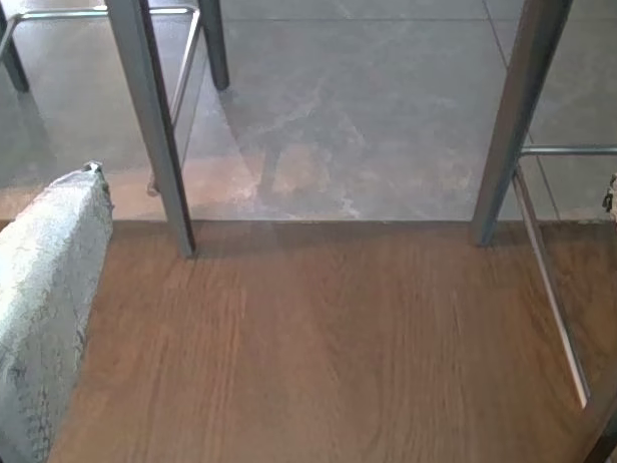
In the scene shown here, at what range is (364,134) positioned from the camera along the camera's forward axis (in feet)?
3.689

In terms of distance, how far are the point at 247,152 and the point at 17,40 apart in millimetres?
605

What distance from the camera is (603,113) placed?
45.38 inches

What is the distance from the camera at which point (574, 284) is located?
0.906 meters

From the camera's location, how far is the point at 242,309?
2.903ft

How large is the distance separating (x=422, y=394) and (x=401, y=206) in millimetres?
317

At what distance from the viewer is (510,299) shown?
89.0cm

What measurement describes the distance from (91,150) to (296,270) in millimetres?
438

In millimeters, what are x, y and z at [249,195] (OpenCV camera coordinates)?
(-92, -56, 1027)

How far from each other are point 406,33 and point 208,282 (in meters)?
0.722

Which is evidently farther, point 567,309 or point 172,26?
point 172,26

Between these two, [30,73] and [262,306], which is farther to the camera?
[30,73]

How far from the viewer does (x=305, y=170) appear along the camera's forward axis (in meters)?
1.064

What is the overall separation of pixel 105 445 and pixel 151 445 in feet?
0.177

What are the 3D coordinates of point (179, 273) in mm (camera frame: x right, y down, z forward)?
(-183, 59, 927)

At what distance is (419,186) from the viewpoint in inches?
40.75

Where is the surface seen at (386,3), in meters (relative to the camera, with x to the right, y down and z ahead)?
(0.171, -0.502, 1.424)

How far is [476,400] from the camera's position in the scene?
2.605ft

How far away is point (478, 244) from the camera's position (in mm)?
951

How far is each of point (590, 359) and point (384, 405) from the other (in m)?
0.275
